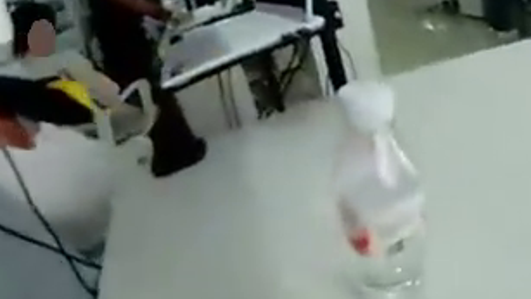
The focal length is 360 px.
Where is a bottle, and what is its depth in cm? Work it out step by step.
Location: (377, 185)
Edges: (338, 195), (417, 175)
Size in the image = sqrt((417 - 338)^2 + (195 - 175)^2) = 81 px
True size: about 5.1 cm
Distance = focal length * true size / size in the image = 360 * 5.1 / 81 = 22.7 cm
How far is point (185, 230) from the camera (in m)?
0.425
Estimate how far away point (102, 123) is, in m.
1.380
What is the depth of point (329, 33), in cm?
69.3
